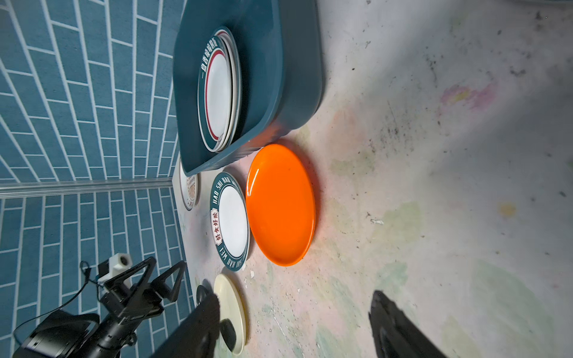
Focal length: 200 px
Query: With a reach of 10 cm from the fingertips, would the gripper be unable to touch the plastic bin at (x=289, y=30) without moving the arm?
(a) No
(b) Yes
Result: b
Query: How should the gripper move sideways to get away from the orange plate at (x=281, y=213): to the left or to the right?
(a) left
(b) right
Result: b
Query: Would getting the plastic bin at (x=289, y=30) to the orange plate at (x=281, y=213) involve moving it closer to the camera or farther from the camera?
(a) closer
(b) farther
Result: b
